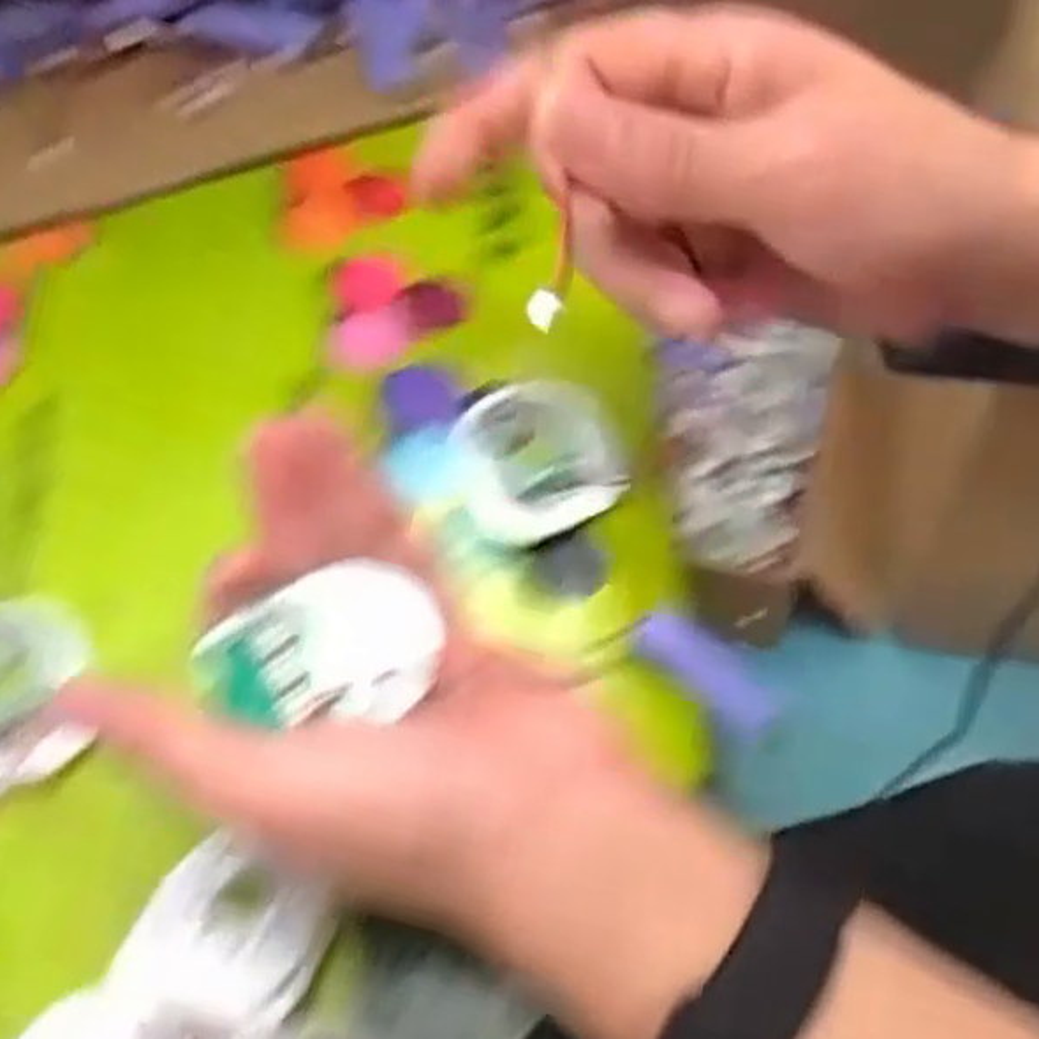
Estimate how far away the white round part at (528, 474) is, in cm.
40.0
